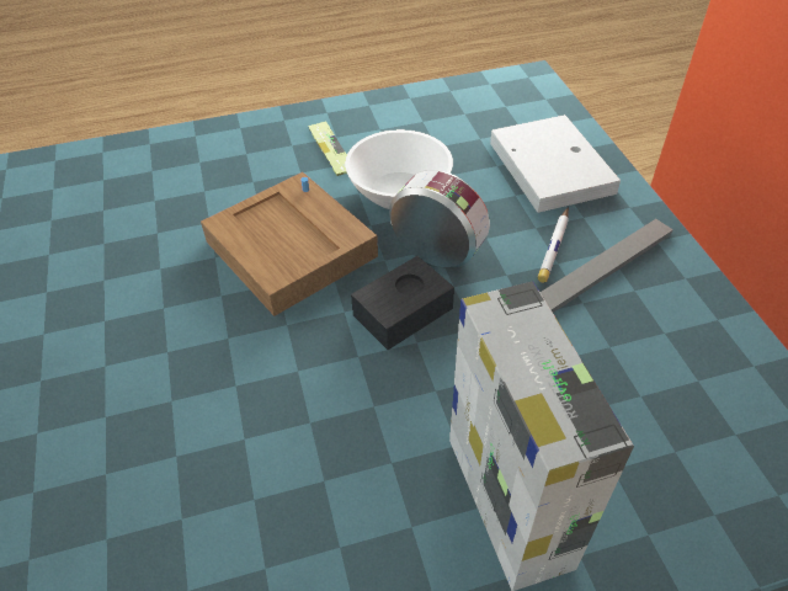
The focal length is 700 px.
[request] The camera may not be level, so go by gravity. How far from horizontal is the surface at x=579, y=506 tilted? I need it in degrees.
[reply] 90
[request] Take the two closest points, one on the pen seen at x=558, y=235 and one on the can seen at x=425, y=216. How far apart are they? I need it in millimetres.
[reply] 56
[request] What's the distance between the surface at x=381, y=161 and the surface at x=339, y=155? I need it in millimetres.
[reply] 53
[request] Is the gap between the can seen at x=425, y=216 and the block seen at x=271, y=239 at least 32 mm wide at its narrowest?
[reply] no
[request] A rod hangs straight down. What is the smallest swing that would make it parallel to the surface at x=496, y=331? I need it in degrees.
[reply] 90
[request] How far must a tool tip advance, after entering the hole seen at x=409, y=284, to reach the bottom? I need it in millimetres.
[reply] 5
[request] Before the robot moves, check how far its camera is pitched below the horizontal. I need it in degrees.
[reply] 48
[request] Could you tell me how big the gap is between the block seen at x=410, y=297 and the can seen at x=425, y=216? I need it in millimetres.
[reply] 16
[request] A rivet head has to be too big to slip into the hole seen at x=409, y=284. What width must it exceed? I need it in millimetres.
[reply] 24
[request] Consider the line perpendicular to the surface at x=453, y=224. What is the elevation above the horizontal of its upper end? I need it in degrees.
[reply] 1
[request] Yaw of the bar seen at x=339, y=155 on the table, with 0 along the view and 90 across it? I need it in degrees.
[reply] 22
